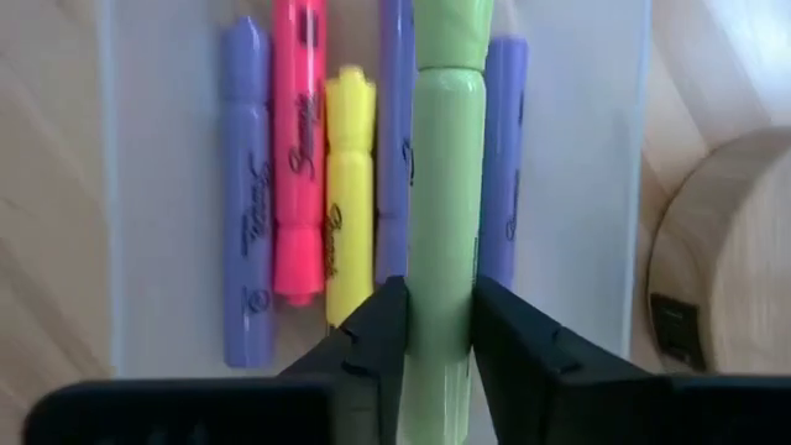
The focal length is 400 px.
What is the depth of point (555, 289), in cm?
16.8
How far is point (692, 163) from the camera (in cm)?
17.5
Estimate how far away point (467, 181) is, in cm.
8.8
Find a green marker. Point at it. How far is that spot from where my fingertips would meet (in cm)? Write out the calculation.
Where the fingertips would meet: pixel (441, 291), depth ≈ 10.9 cm
Green marker: pixel (451, 20), depth ≈ 8.5 cm
Forward = object depth - fingertip depth = 8.5 - 10.9 = -2.4 cm
Right of the fingertips ≈ 0.0 cm
Down from the fingertips ≈ -6.2 cm
Straight-line distance = sqrt(forward^2 + right^2 + down^2) = sqrt((-2.4)^2 + 0.0^2 + (-6.2)^2) = 6.6 cm
